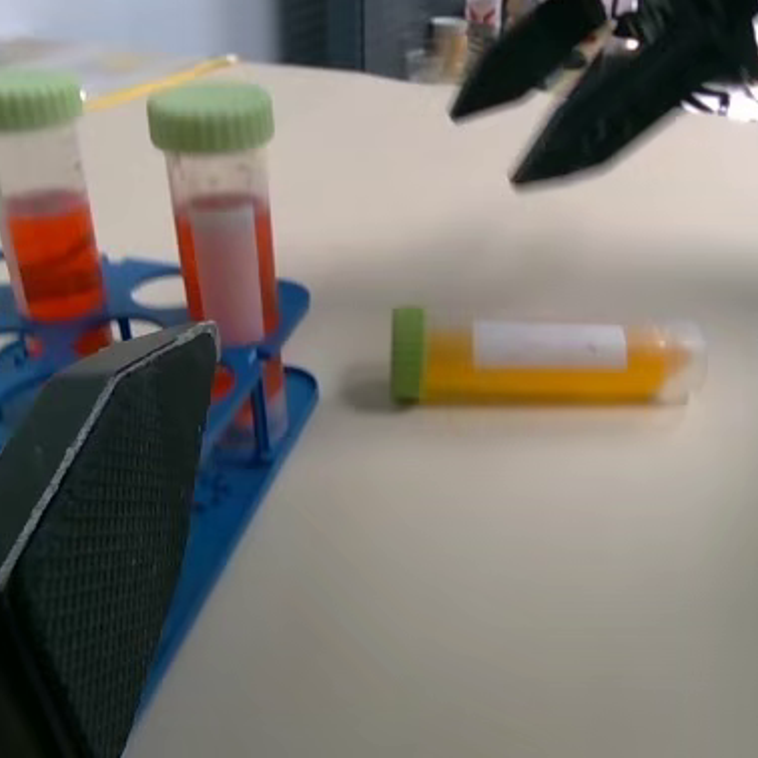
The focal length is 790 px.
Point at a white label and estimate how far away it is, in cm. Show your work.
Pixel: (502, 345)
Edge pixels: (473, 344), (626, 347)
Apparent size = √((626 - 473)² + (347 - 344)²) = 153 px
True size ≈ 5.6 cm
Distance from the camera = focal length · true size / apparent size = 790 · 5.6 / 153 = 28.9 cm
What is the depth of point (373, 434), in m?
0.276
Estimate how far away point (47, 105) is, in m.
0.225
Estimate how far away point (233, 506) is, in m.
0.235
